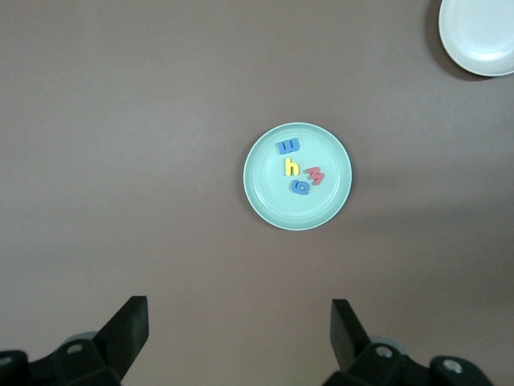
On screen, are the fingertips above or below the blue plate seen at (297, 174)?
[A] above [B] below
[B]
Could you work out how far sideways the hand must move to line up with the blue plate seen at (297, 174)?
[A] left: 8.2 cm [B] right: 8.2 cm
[B]
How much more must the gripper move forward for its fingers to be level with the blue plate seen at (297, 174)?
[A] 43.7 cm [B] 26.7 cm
[A]
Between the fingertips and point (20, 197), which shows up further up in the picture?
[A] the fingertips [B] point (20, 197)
[B]
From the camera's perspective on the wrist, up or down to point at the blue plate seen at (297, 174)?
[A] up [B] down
[A]
